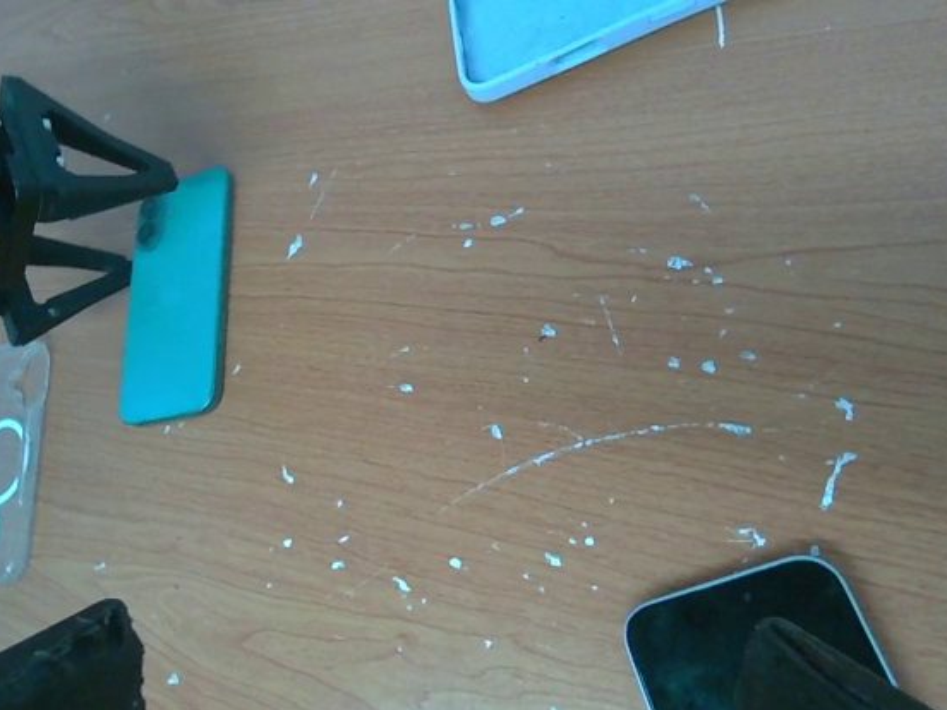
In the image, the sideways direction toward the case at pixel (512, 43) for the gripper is right.
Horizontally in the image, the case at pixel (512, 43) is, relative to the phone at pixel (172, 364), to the right.
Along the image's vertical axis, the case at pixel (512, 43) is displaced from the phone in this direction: up.
